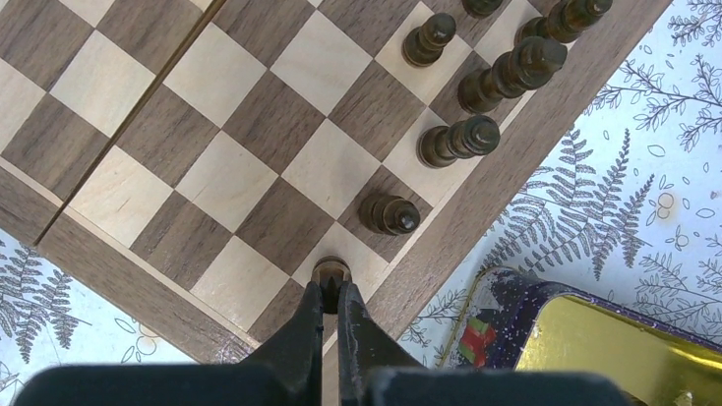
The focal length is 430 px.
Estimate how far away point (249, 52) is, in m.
0.168
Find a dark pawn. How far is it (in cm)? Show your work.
Location: (423, 44)
Opposite edges: (418, 28), (442, 52)
Span in the image = √((442 - 418)² + (52 - 28)²) = 34 px
Actual span ≈ 1.3 cm
Depth = focal length · actual span / span in the image = 430 · 1.3 / 34 = 16.4 cm
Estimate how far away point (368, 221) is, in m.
0.173
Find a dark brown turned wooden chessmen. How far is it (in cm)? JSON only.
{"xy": [521, 71], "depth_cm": 13.5}
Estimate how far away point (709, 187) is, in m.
0.223
